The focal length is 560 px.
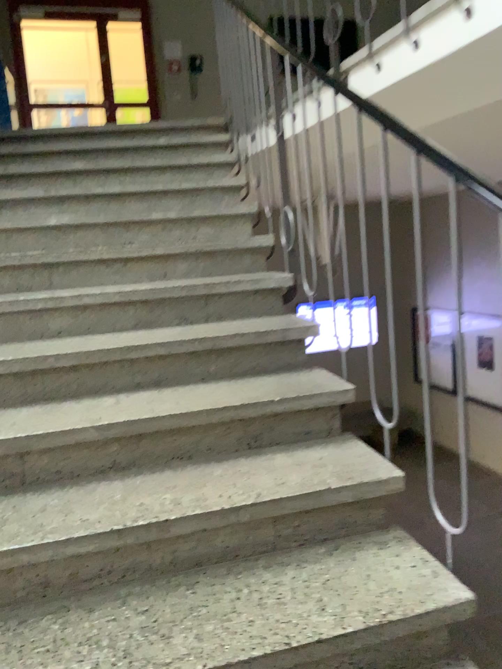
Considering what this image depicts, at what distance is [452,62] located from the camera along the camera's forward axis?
220 centimetres

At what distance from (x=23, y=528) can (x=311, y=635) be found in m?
0.69

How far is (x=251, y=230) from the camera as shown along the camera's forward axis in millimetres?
2643

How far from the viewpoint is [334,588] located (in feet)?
4.04

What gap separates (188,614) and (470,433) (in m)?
0.71

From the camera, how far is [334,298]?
5.86 feet

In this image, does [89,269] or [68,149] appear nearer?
[89,269]

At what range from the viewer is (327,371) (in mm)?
1886

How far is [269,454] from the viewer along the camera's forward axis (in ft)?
5.33

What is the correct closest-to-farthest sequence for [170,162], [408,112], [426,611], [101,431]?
1. [426,611]
2. [101,431]
3. [408,112]
4. [170,162]

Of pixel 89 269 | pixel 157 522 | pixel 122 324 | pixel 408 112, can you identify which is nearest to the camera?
pixel 157 522

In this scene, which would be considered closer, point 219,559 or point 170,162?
point 219,559

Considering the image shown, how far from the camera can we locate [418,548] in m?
1.37

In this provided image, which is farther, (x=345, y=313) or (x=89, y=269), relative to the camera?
(x=89, y=269)

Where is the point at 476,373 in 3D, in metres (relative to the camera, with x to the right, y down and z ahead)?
(0.47, 0.10, 1.15)

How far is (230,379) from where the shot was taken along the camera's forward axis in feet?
6.20

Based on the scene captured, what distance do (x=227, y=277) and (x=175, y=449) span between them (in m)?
0.82

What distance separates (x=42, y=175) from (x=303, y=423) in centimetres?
223

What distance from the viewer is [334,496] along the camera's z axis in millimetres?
1399

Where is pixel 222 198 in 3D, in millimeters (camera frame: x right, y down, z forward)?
(-145, -675, 2930)

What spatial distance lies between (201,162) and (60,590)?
257 centimetres

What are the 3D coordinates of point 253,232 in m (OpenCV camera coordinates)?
(0.02, -0.44, 2.61)

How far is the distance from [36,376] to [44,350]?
3.5 inches
